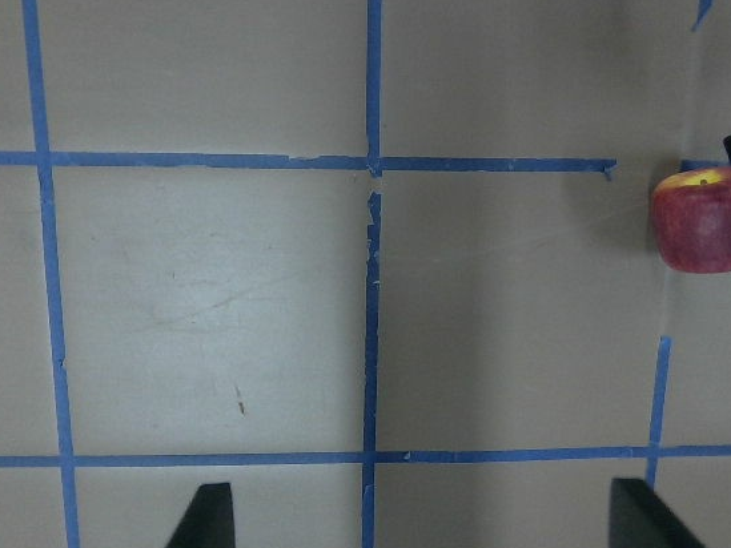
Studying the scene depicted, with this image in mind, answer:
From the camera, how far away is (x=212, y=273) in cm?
47.1

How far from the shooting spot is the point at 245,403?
49.4 cm

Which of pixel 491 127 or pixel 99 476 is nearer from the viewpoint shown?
pixel 491 127

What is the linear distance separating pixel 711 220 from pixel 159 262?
395mm

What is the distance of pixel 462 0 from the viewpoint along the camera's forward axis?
441 mm

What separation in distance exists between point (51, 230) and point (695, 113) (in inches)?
19.35

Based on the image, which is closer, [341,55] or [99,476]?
[341,55]

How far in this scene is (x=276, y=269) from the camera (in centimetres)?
47.3

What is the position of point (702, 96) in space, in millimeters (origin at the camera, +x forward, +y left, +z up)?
(464, -255, 134)

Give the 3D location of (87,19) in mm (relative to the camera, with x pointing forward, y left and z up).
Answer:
(430, 194, 178)

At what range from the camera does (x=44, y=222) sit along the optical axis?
45.7cm

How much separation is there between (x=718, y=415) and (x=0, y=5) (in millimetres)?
636

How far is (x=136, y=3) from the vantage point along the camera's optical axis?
43.0 cm

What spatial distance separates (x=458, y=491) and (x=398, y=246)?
8.48 inches

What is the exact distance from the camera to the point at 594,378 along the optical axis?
50.5 cm

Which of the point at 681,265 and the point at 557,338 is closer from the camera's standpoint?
the point at 681,265

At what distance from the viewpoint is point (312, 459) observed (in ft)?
1.660

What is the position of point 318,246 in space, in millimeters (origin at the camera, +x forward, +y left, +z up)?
(471, 36, 21)

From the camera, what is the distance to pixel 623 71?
457 mm

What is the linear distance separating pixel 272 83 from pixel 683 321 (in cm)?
37.4

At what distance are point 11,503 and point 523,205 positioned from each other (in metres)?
0.474
